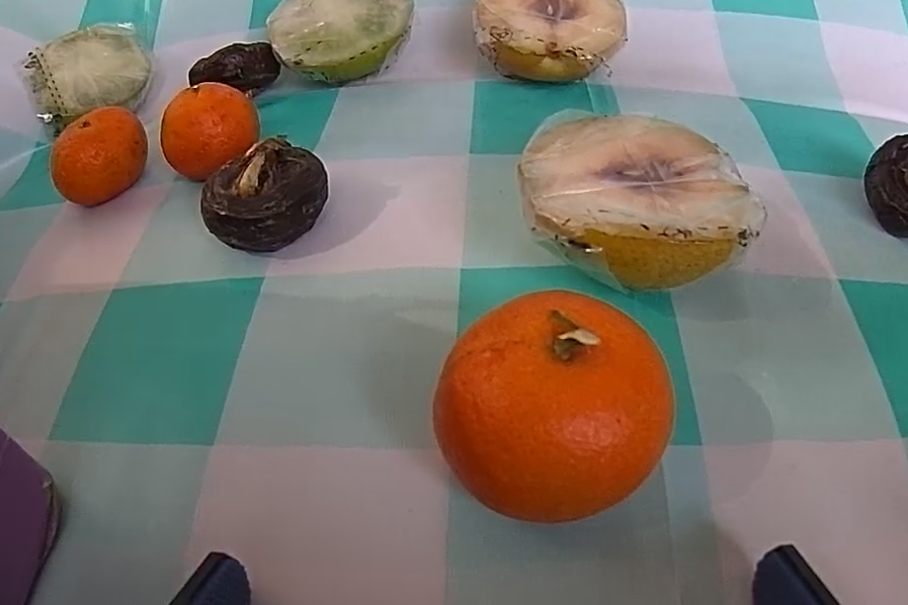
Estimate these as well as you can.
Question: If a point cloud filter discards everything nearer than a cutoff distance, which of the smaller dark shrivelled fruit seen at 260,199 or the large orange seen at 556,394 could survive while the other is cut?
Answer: The smaller dark shrivelled fruit

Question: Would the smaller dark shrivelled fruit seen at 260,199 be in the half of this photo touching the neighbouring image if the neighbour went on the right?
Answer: No

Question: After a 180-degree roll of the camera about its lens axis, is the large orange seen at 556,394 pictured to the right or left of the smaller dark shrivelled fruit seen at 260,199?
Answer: Left

